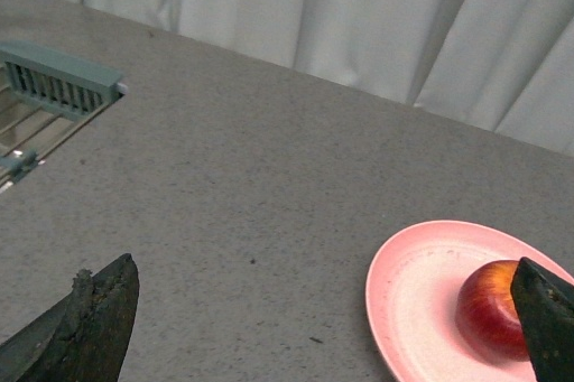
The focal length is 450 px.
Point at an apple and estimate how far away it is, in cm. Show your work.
Pixel: (485, 317)
Endpoints: (483, 264), (494, 357)
Size in pixels = sqrt((494 - 483)^2 + (357 - 264)^2) = 94 px
True size ≈ 7.4 cm
Distance = focal length * true size / size in pixels = 450 * 7.4 / 94 = 35.4 cm
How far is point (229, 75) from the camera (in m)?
0.680
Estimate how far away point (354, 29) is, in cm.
65.7
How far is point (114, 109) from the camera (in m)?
0.578
